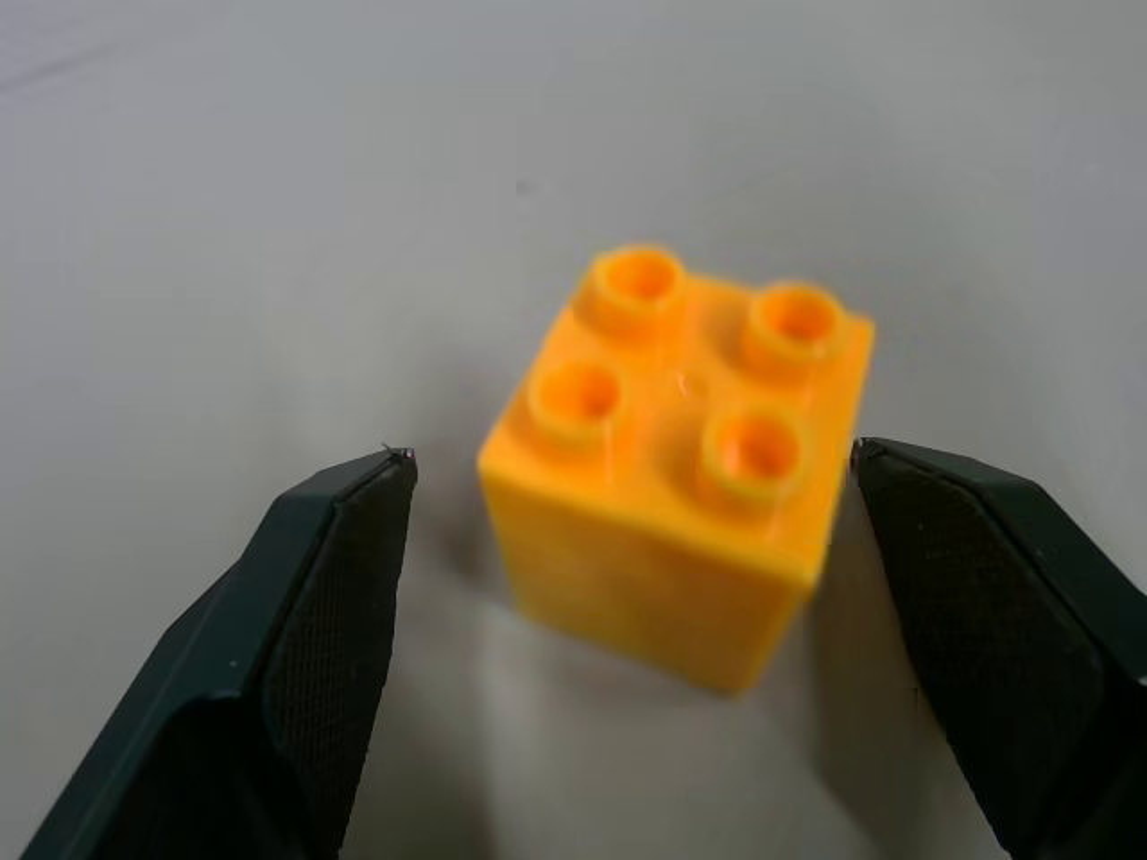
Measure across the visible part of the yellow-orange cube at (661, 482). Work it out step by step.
Real size ≈ 4.5 cm
Edge pixels: (597, 643), (740, 287)
Size in pixels = sqrt((740 - 597)^2 + (643 - 287)^2) = 384 px
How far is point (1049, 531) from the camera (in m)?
0.067
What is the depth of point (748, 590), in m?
0.068
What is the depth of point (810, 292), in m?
0.075
